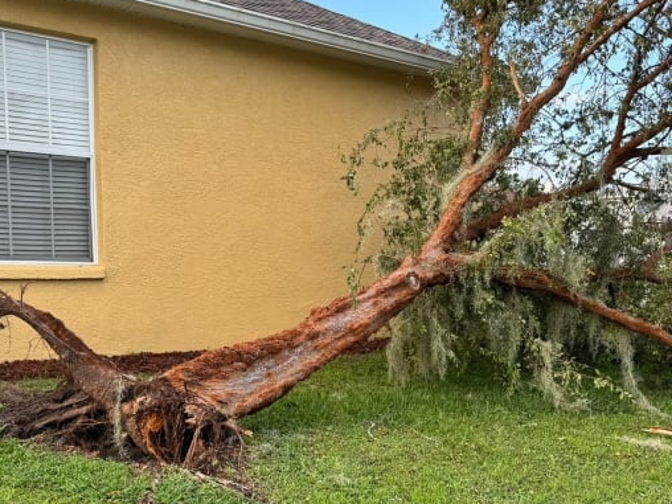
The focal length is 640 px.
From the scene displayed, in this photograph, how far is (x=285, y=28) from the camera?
242 inches

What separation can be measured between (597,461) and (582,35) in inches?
125

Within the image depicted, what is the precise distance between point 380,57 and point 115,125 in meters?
2.75

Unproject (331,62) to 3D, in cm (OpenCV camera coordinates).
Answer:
(-5, -200, 686)

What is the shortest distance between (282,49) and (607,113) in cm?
321

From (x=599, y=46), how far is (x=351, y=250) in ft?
10.5

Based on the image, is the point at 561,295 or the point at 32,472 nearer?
the point at 32,472

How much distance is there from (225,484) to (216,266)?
3518 millimetres

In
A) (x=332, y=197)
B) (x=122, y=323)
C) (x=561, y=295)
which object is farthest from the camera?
(x=332, y=197)

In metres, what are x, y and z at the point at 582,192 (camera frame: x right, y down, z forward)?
(2.16, -0.52, 5.56)

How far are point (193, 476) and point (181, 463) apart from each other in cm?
24

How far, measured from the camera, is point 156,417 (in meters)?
3.31

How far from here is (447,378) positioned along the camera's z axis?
547 cm

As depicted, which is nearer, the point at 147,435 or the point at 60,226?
the point at 147,435

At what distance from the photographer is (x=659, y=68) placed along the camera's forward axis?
18.4 ft

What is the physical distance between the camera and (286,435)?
380 cm

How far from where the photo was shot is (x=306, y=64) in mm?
6717

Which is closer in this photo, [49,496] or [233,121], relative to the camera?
[49,496]

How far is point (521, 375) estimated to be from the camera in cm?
550

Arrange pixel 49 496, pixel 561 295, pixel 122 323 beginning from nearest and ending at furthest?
pixel 49 496 → pixel 561 295 → pixel 122 323

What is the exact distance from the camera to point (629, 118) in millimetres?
5803

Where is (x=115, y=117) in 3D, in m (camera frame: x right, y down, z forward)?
(-1.92, -1.18, 5.72)

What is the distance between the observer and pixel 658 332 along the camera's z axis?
15.1 ft
